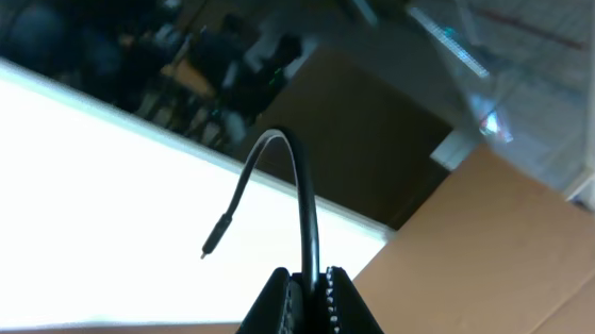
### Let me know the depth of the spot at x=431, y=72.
~31.9 inches

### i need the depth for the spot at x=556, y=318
~30.9 inches

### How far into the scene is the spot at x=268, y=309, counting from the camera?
~2.7 inches

